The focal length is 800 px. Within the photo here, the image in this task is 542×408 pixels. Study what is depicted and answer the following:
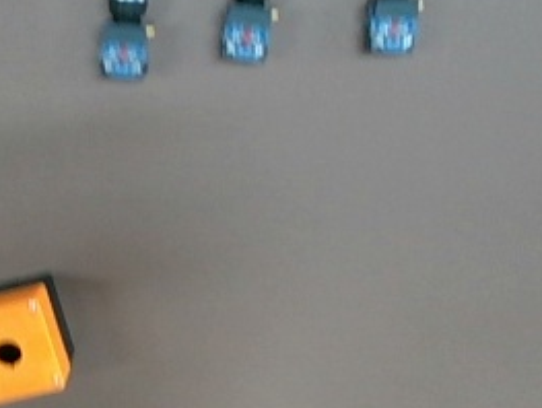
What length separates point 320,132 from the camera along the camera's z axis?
64.7 cm

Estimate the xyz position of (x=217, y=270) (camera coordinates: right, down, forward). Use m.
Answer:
(-0.046, 0.056, 0.670)

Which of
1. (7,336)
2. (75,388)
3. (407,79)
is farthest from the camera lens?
(75,388)

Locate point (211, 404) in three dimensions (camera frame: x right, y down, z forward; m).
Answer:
(-0.054, 0.178, 0.702)

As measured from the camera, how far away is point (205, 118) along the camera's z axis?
2.085ft

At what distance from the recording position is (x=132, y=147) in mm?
636

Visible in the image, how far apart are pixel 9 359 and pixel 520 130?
448 mm

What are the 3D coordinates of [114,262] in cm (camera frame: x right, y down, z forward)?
(-13.2, 4.9, 65.9)

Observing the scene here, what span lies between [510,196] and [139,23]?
332 mm

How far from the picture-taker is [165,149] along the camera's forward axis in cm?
63.9

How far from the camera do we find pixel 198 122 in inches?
25.04

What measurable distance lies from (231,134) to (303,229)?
10.0cm

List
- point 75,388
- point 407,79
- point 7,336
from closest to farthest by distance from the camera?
point 7,336 → point 407,79 → point 75,388

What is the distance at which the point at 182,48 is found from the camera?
62.0 centimetres

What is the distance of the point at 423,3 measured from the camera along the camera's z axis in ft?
2.061

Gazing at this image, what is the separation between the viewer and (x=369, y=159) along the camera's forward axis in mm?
657

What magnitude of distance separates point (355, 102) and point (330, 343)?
0.209 m

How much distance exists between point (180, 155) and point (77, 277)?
136 millimetres

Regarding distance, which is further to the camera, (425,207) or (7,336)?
(425,207)

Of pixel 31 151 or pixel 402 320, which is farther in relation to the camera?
pixel 402 320

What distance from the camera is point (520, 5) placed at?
63.6cm

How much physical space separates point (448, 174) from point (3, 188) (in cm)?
36.3

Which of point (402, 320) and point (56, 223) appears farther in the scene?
point (402, 320)
